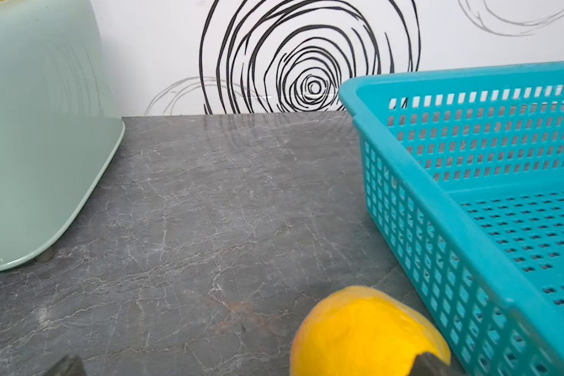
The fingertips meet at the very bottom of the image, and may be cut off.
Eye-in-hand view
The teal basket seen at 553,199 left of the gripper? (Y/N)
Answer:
N
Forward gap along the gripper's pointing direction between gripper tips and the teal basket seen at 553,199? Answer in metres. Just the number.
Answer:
0.213
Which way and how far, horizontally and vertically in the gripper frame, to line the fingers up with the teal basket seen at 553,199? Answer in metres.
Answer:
0.288 right / 0.076 down
